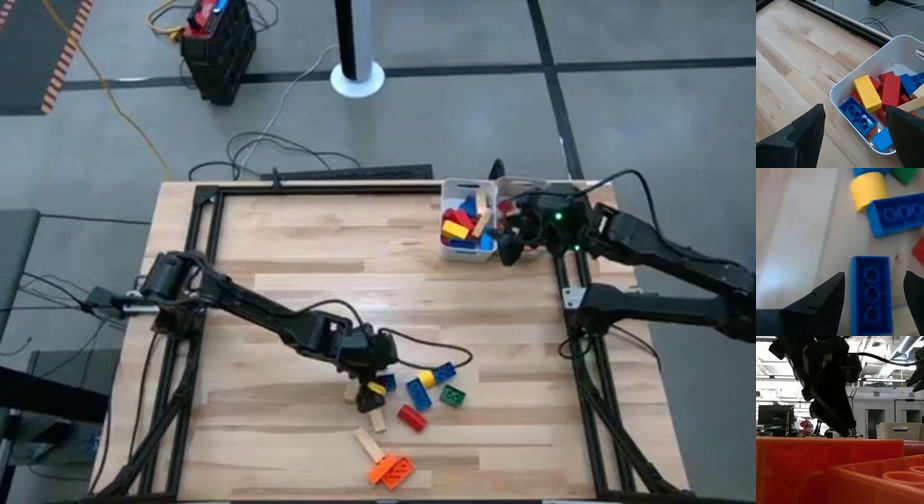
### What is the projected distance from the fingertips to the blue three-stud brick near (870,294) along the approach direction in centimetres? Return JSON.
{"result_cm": 0.9}

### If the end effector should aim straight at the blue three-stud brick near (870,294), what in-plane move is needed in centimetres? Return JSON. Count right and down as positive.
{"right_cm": -0.1, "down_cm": 1.9}

